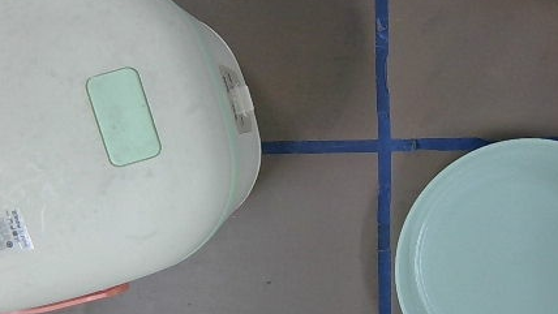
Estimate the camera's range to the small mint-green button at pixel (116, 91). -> Around 11.5 inches
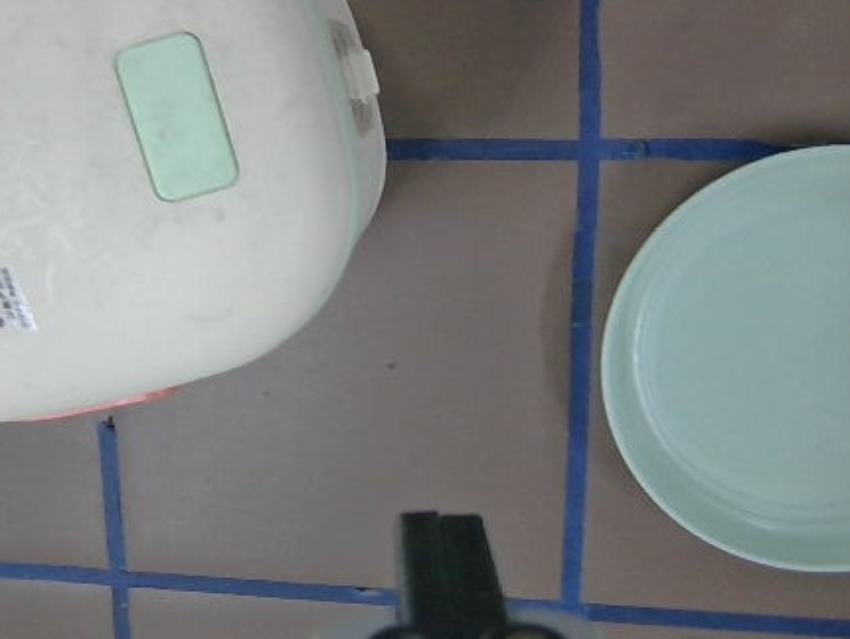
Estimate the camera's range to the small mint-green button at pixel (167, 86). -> Around 10.2 inches
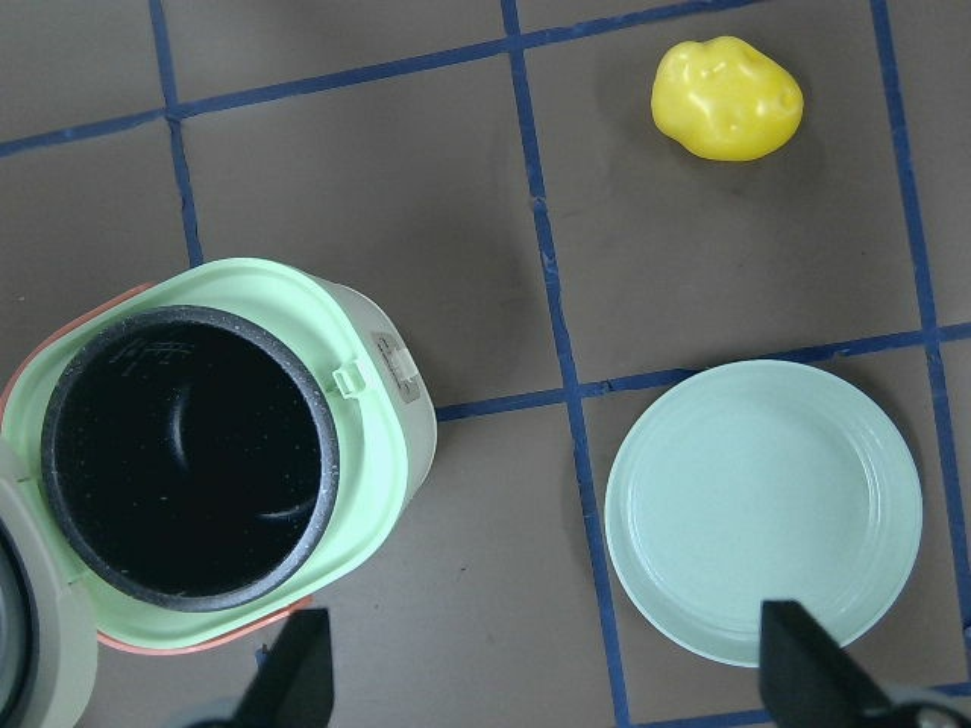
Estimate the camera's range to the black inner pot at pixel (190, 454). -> Around 16.8 inches
